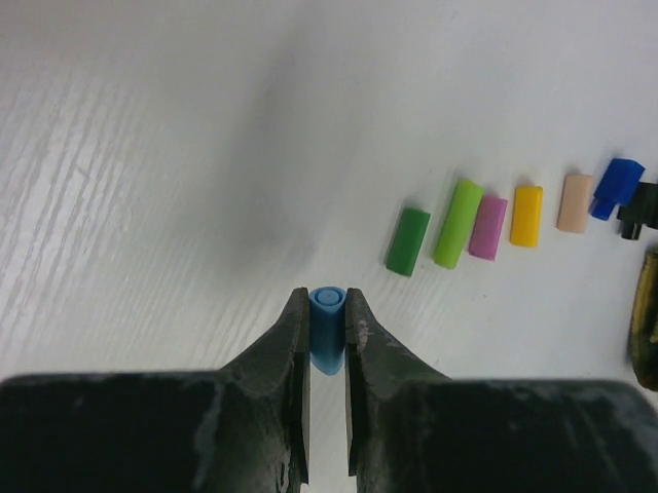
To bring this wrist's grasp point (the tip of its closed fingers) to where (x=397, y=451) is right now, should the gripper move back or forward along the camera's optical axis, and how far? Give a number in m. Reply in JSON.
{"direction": "back", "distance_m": 0.101}

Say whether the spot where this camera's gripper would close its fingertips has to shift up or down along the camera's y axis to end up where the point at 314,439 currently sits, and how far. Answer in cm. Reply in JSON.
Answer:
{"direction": "down", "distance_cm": 7.9}

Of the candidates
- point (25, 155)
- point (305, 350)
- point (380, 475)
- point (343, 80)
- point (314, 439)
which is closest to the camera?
point (380, 475)

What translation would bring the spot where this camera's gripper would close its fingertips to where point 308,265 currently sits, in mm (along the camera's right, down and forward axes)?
(-9, -11, 26)

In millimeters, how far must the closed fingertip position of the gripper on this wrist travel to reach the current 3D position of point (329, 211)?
40

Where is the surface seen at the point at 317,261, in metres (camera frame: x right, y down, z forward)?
(-0.008, 0.007, 0.175)

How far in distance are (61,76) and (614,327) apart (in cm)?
32.2

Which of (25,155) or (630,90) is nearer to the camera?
(25,155)

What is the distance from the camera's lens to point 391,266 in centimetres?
18.4

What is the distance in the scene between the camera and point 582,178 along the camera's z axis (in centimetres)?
20.7

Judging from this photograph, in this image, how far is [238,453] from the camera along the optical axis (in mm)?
43

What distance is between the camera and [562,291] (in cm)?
23.4

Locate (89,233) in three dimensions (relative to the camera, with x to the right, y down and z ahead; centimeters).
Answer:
(-8.8, -0.4, 14.2)

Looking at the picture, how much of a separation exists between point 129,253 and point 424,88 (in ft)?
0.45

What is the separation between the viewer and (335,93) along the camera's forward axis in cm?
15.9

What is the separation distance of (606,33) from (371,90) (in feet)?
0.42

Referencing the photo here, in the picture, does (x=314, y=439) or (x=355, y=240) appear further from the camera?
(x=314, y=439)

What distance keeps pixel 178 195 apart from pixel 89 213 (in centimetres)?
3.0

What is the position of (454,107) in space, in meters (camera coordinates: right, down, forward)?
(0.053, -0.062, 0.178)

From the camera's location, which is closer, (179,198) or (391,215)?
(179,198)

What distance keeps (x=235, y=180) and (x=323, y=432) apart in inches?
5.26

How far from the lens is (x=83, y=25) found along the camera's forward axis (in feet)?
0.41

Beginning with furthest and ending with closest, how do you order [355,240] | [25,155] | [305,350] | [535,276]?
[535,276] > [355,240] > [25,155] > [305,350]

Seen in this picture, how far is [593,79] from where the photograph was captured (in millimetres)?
200

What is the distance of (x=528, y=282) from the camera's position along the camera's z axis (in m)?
0.22

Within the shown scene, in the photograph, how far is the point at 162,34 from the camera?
133 mm

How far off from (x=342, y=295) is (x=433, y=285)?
0.08 metres
